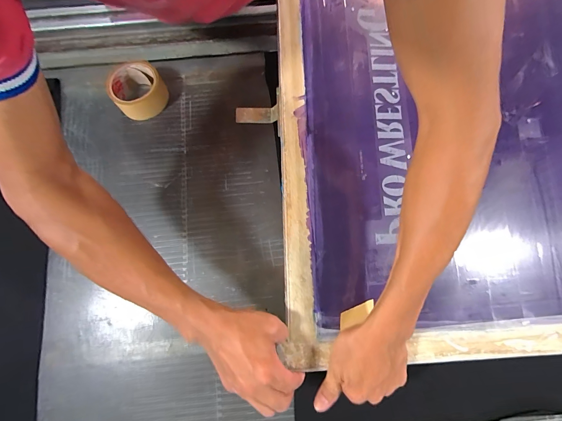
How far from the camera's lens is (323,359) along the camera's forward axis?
0.370m

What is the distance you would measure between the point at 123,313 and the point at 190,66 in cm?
46.5

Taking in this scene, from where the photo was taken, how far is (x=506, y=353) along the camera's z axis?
386 millimetres

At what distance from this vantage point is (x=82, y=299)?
1.500 feet

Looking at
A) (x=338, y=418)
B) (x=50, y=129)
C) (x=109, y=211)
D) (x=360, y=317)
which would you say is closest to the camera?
(x=50, y=129)

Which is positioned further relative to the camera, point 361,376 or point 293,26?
point 293,26

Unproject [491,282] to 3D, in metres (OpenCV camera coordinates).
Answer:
(0.297, 0.102, 0.401)

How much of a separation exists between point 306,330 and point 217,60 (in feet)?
1.707

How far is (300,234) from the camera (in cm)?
39.9

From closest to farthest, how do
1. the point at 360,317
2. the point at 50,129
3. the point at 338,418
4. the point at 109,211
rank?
1. the point at 50,129
2. the point at 109,211
3. the point at 360,317
4. the point at 338,418

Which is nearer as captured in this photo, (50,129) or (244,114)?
(50,129)

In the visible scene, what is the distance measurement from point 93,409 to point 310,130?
52.0cm

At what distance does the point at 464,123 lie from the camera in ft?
0.859

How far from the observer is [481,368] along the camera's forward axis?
0.457 meters

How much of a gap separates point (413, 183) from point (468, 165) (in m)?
0.051

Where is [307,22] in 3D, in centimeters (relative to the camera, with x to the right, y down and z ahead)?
(4.2, -30.0, 45.4)

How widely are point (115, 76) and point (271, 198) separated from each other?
0.351 m

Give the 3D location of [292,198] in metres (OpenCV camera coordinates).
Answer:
(0.017, -0.017, 0.407)

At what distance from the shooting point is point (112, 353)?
43.9 centimetres

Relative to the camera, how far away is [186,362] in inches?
17.26

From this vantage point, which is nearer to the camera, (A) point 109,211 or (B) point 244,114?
(A) point 109,211

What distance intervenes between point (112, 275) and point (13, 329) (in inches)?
24.60

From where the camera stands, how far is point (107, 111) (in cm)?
53.7
